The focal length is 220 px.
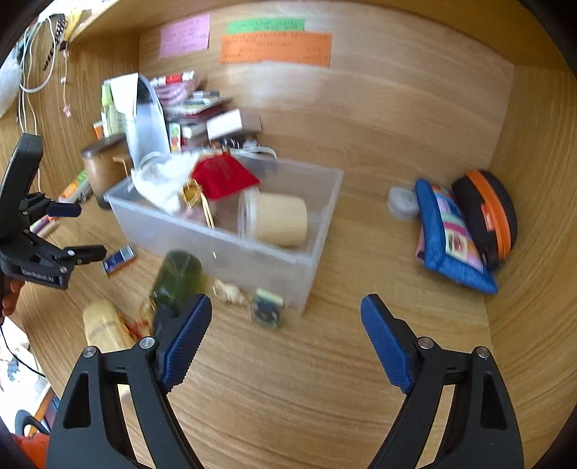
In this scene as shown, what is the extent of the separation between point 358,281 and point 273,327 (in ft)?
0.355

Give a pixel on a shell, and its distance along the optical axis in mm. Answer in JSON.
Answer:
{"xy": [227, 290], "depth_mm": 201}

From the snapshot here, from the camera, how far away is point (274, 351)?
173 mm

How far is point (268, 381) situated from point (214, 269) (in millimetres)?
116

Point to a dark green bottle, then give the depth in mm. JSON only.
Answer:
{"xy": [176, 280], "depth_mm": 179}

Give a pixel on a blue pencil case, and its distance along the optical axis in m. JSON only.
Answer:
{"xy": [447, 238], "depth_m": 0.208}

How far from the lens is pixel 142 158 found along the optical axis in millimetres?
353

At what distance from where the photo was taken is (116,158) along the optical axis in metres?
0.249

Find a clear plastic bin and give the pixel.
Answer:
[230,249]

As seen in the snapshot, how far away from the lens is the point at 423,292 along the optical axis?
0.737 ft

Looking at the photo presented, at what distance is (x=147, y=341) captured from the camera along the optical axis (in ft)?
0.218

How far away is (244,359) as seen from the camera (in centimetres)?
16.5

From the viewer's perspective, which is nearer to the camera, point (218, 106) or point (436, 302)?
point (436, 302)

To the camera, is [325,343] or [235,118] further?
[235,118]

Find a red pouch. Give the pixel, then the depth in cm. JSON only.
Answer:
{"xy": [223, 175], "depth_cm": 22.1}

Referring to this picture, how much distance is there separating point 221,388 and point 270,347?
56 mm

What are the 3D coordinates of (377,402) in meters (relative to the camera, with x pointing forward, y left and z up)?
(0.138, -0.077, -0.135)

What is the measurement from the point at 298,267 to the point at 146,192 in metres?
0.199

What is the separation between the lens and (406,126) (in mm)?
284

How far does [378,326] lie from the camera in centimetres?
8.6

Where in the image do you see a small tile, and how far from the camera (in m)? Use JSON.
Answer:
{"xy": [267, 308], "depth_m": 0.175}

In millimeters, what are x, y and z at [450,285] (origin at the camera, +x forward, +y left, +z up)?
(232, -219, -60)

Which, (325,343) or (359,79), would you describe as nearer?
(325,343)
